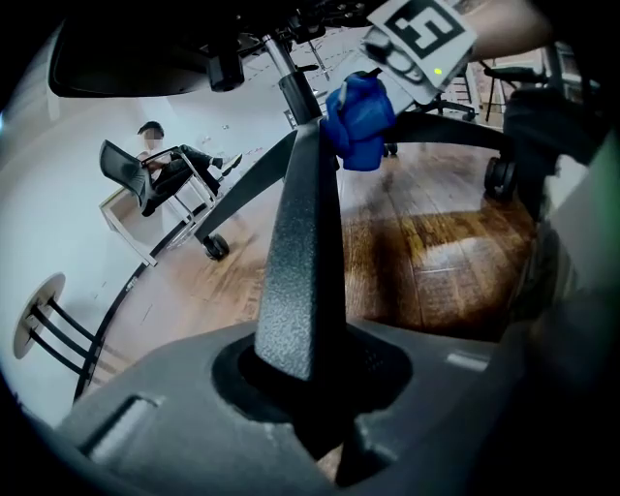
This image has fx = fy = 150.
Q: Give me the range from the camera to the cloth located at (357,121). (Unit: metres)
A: 0.123
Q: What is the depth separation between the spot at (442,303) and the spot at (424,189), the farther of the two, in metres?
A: 0.121
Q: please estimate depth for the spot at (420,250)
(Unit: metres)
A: 0.153
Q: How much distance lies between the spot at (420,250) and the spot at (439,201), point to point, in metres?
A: 0.119
